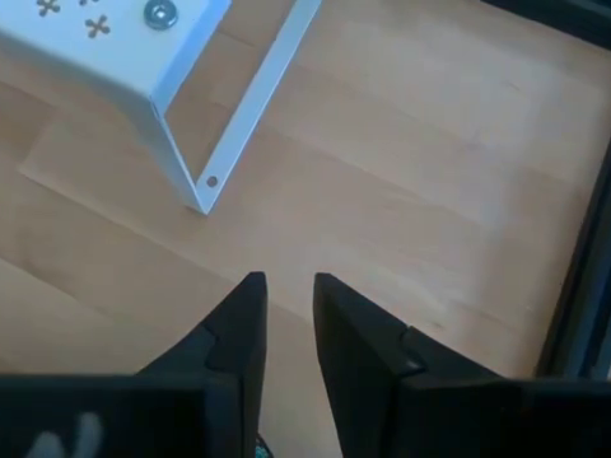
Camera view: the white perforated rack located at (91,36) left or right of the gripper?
Left.
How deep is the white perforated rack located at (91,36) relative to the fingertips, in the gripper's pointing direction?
0.030 m.
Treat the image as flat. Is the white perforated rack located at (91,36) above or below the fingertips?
Above.
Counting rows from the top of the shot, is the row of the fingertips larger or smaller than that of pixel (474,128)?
Larger.
